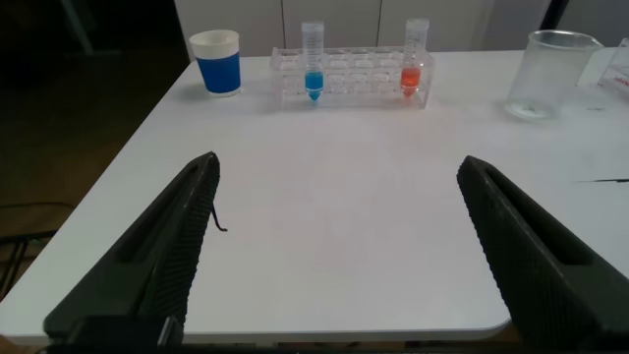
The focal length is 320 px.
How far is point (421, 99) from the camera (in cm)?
48.9
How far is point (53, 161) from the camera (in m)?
1.691
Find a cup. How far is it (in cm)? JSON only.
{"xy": [214, 43], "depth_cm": 47.5}
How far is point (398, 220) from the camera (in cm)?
32.3
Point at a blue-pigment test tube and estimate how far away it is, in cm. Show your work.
Pixel: (311, 28)
Edge pixels: (313, 22), (313, 99)
Apparent span = 99 - 22 = 77 px
True span ≈ 10.8 cm
Depth = focal length × true span / apparent span = 320 × 10.8 / 77 = 44.9 cm
